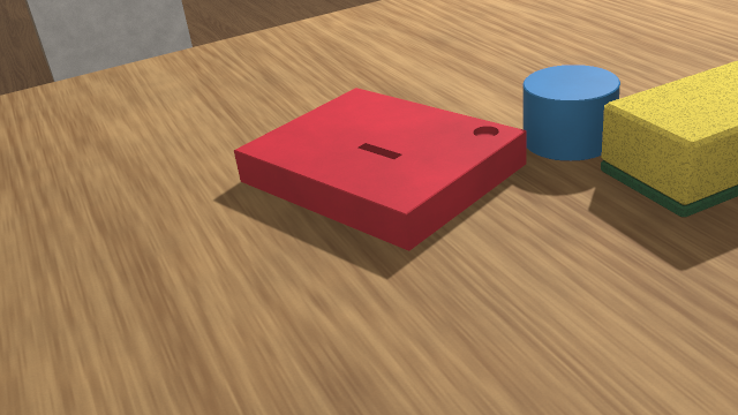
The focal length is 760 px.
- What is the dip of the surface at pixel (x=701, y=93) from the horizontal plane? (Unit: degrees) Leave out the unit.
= 0
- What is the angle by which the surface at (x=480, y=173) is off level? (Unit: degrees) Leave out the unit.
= 90
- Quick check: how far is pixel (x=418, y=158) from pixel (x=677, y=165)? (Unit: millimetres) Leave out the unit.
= 122
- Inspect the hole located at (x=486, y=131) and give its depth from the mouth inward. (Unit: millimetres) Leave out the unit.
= 3
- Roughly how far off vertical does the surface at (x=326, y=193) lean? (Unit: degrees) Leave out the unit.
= 0
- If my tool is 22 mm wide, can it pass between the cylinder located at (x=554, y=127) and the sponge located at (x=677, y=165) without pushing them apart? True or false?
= false
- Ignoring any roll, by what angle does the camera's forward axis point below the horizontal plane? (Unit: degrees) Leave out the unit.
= 31
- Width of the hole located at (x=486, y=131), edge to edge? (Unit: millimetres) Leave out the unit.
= 14
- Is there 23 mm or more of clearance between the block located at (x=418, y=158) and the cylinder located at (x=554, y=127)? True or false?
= false
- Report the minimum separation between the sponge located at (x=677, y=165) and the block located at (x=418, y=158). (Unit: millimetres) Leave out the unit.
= 39
